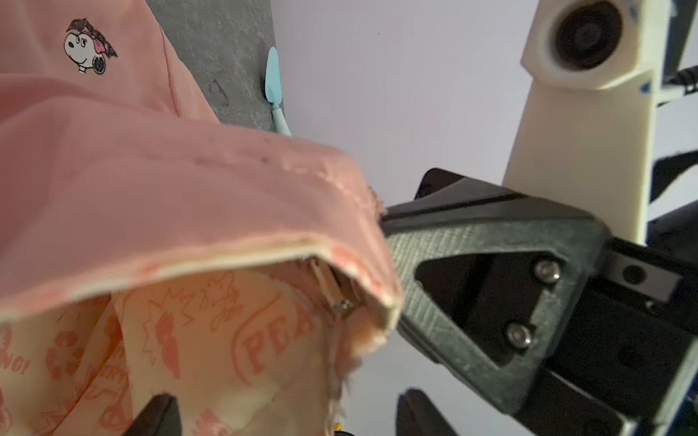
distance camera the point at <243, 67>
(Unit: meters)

approximately 0.574 meters

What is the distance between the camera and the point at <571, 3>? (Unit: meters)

approximately 0.133 meters

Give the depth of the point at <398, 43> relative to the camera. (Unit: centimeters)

approximately 73.4 centimeters

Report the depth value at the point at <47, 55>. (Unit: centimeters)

approximately 22.7 centimeters

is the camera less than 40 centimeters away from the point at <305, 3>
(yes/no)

no

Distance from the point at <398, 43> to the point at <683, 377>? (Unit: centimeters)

approximately 70.8 centimeters

